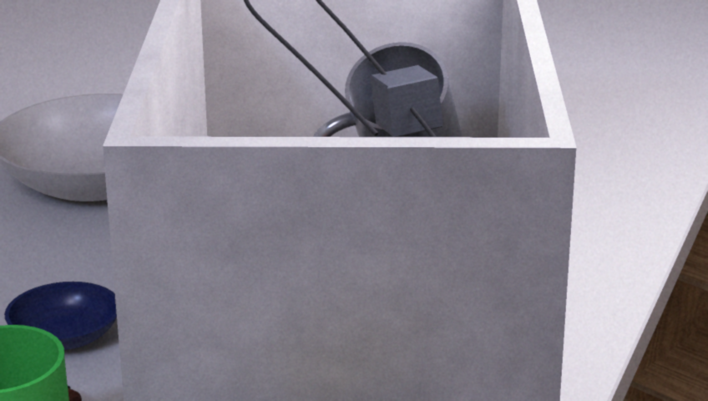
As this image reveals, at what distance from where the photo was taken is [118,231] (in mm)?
879

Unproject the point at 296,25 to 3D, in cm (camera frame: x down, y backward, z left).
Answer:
(-13.6, -121.0, 4.5)

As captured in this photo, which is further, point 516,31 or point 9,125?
point 9,125

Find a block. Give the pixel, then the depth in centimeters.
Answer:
(406, 96), 102.8 centimeters

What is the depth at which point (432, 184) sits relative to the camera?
0.862 m

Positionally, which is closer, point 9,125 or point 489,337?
point 489,337

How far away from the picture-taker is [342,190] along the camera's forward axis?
0.865 meters

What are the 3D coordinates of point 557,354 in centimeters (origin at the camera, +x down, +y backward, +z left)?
(9.0, -90.9, -11.9)

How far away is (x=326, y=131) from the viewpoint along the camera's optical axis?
109.3 cm

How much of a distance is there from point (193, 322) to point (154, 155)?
107mm

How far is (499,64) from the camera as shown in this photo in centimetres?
122.2

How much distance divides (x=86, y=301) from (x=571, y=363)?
349 millimetres

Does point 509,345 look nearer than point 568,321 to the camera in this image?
Yes

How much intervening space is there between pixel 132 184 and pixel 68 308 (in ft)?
0.925

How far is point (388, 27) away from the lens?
1.209m

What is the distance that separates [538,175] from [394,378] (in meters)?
0.154

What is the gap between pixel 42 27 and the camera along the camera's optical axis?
5.495 ft

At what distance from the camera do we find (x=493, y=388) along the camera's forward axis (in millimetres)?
920
